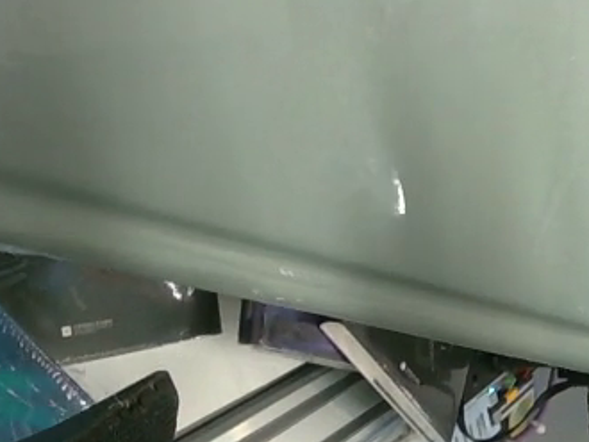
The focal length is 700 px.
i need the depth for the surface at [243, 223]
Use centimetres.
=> 10.2 centimetres
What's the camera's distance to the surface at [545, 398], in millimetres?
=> 595 millimetres
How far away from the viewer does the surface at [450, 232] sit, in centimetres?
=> 10.8 centimetres
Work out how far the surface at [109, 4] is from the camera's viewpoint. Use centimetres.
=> 9.4 centimetres
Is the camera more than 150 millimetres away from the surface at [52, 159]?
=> no
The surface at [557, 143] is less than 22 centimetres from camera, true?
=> yes
